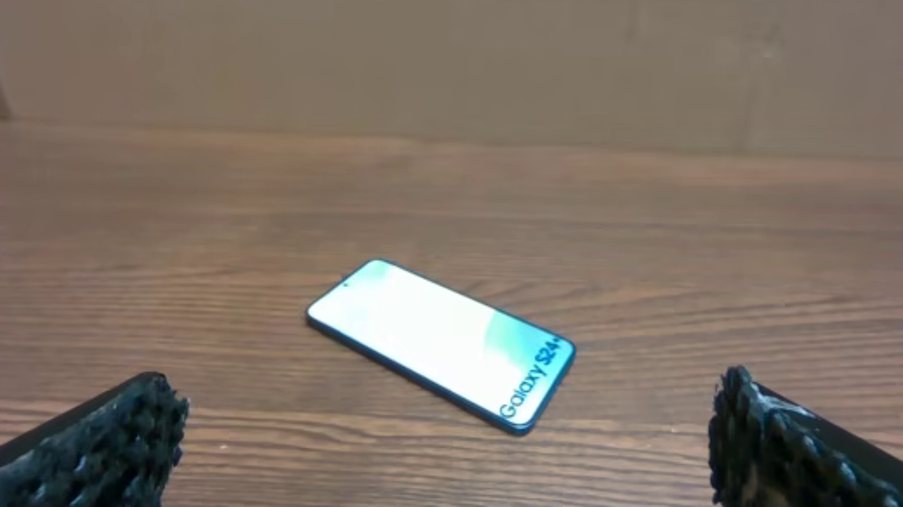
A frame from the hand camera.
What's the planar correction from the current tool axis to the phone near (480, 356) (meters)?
Move 0.016 meters right and 0.153 meters down.
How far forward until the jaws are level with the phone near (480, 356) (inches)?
Roughly 7.3 inches.
